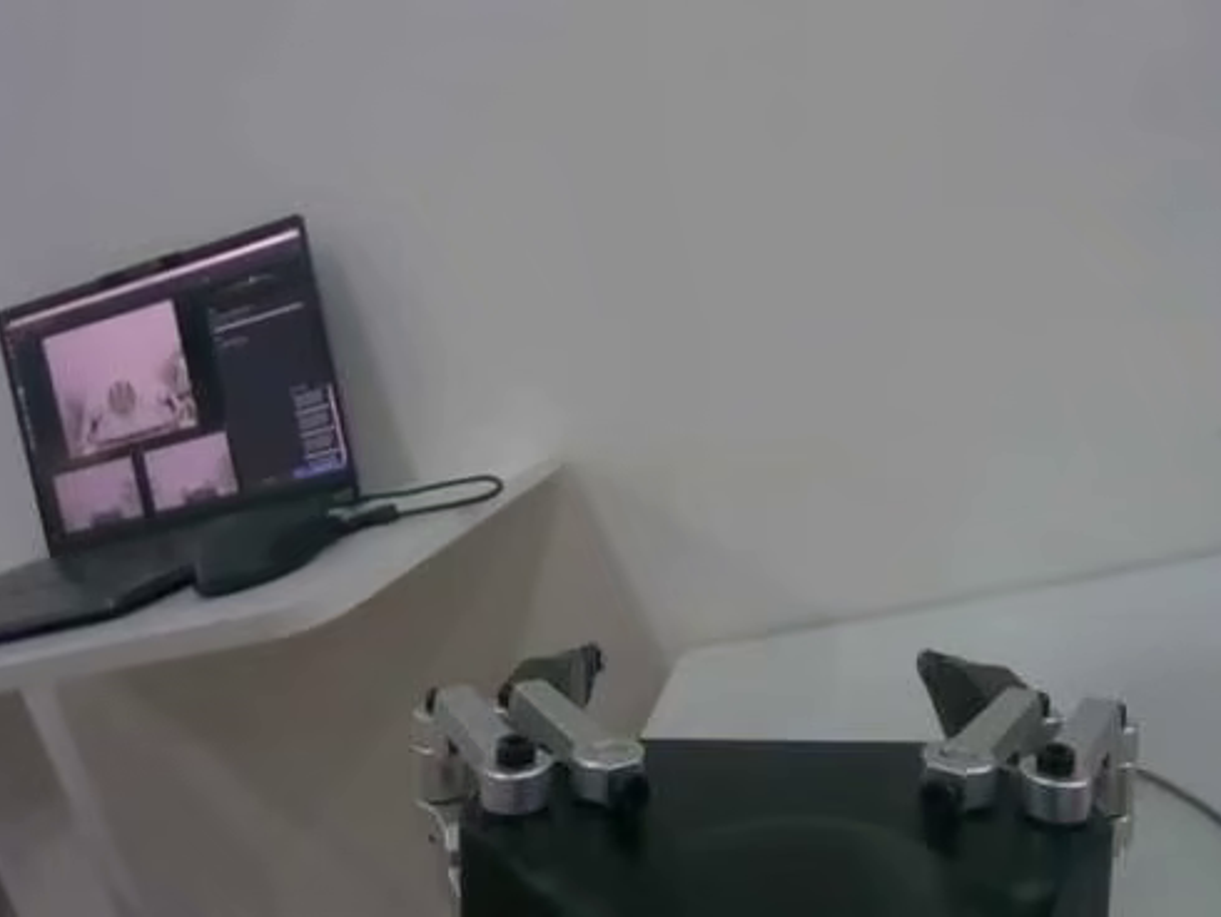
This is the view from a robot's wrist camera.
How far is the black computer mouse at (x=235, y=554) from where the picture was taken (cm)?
about 47.9 cm

